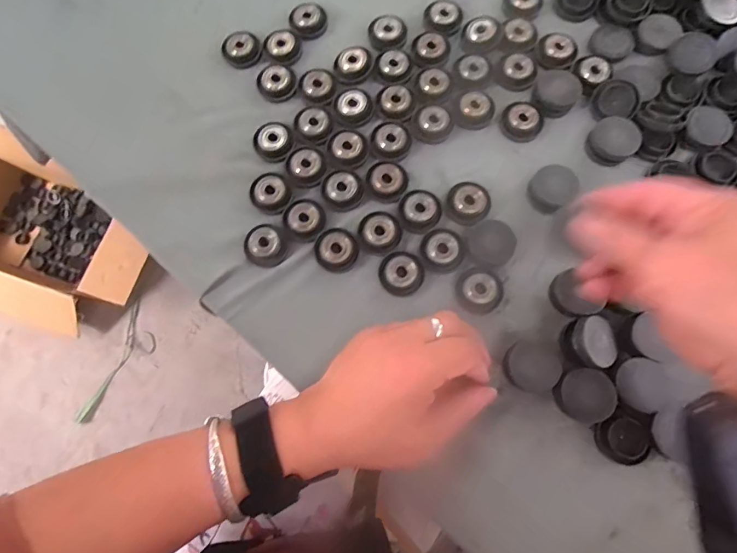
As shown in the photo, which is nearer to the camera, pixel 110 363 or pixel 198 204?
pixel 198 204

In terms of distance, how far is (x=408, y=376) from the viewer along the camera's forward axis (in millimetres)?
234

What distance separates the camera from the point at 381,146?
324mm

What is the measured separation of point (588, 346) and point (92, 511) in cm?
28.9

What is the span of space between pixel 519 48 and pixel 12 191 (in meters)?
1.215

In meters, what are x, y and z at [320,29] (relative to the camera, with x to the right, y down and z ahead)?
(-0.041, -0.208, 0.355)

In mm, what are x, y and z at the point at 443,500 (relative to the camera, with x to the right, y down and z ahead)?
(46, 136, 261)

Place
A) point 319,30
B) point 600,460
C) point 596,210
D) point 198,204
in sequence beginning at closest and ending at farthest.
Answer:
point 596,210
point 600,460
point 198,204
point 319,30

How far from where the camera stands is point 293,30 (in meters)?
0.350

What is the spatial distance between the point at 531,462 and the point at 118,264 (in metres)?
0.910

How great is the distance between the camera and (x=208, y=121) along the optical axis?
339 millimetres

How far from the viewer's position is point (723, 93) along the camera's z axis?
332 millimetres

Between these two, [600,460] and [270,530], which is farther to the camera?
[270,530]

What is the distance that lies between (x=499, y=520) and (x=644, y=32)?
377 mm

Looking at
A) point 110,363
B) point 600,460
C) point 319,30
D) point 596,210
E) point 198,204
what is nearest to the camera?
point 596,210

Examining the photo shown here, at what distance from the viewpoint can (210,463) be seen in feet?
0.732

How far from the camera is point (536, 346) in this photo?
292mm

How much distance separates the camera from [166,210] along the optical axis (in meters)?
0.311

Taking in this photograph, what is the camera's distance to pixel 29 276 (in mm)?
1019

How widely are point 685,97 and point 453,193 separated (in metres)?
0.201

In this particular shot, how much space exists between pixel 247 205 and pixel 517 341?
8.53 inches

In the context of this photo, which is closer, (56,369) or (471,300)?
(471,300)

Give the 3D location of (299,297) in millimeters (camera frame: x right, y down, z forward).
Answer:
(-49, 15, 301)
